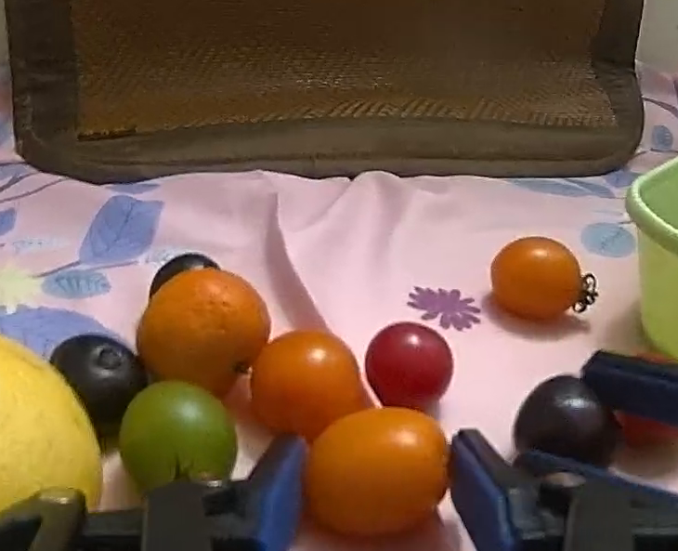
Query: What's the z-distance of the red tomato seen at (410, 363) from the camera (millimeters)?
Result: 184 millimeters
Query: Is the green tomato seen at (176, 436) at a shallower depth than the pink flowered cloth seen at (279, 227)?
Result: Yes
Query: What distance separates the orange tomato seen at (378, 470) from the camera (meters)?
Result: 0.137 meters
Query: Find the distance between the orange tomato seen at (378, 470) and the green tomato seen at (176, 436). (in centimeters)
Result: 4.5 centimeters
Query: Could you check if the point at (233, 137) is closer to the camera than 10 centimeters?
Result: No
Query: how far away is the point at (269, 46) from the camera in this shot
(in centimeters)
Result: 35.4 centimeters
